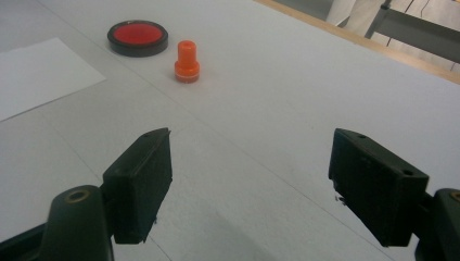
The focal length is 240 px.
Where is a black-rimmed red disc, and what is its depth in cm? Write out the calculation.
Location: (138, 36)
Edge pixels: (109, 38), (167, 38)
Size in the image = 167 - 109 = 58 px
Actual size ≈ 6.5 cm
Depth = focal length × actual size / size in the image = 240 × 6.5 / 58 = 26.9 cm
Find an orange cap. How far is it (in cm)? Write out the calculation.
Location: (186, 65)
Edge pixels: (187, 40), (187, 83)
Size in the image = 83 - 40 = 43 px
Actual size ≈ 4.1 cm
Depth = focal length × actual size / size in the image = 240 × 4.1 / 43 = 22.9 cm
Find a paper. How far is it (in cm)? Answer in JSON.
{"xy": [45, 73], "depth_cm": 23.1}
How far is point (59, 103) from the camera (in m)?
0.21
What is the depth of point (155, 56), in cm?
27.4
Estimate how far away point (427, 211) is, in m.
0.06
